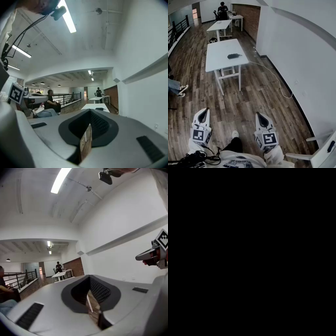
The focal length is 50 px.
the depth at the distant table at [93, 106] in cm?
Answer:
Close to 127 cm.
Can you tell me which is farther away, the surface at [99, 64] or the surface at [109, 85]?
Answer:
The surface at [109, 85] is the more distant one.
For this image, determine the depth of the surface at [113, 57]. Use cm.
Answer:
I'd estimate 176 cm.
